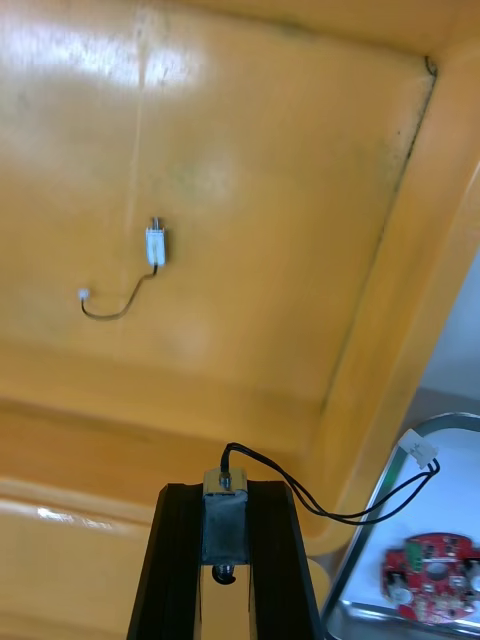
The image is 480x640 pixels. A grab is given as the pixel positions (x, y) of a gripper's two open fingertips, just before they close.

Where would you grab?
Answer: [[134, 244], [184, 243]]

